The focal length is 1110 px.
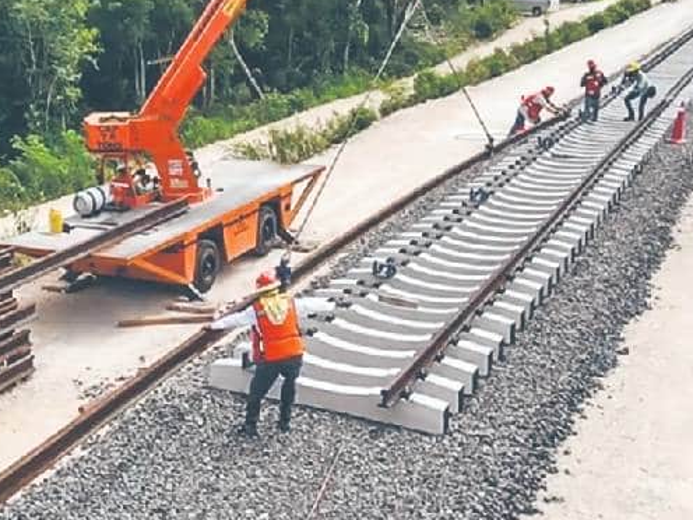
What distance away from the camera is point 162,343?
11293 mm

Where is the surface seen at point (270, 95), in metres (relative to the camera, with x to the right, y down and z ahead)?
(-2.09, -4.49, 30.19)

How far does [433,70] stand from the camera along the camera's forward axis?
31.4 metres

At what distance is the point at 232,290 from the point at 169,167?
1650mm

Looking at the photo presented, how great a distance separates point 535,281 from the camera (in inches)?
460

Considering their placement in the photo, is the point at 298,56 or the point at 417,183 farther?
the point at 298,56

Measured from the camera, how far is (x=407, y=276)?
39.1ft

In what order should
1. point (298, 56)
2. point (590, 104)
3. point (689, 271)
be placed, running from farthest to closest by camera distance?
point (298, 56), point (590, 104), point (689, 271)

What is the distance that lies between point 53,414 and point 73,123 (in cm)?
1871

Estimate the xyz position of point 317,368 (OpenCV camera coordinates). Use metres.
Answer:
(-0.24, 0.91, 9.28)

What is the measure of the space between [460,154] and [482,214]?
21.1 ft

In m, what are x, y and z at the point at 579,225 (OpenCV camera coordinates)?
(2.90, -0.43, 13.88)

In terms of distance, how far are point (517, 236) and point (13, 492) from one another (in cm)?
761

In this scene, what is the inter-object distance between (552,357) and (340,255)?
4.21 m

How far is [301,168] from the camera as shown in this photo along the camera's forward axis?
15.5 metres

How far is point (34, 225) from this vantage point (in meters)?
16.2

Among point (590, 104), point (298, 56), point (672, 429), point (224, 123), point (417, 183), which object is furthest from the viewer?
point (298, 56)

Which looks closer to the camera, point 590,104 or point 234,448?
point 234,448

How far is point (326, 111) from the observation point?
27.9 metres

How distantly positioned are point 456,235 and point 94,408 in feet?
20.0

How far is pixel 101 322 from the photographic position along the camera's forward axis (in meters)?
12.0

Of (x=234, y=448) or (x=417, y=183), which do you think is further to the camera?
(x=417, y=183)

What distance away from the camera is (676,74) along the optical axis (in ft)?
98.3
